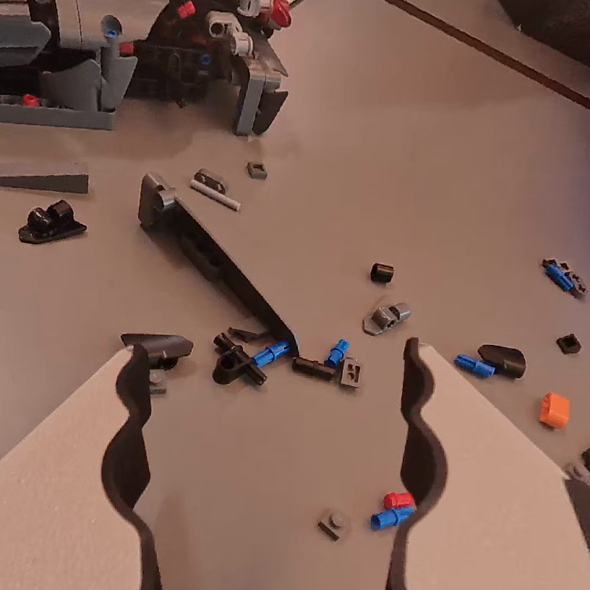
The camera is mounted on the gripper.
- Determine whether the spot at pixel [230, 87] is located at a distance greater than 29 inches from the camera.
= no
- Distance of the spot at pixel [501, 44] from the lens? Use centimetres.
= 50.7
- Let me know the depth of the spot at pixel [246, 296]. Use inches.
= 8.9
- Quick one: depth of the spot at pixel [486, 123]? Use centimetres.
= 40.6
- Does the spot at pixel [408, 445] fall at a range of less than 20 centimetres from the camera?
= yes
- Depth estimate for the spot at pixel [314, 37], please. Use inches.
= 16.1
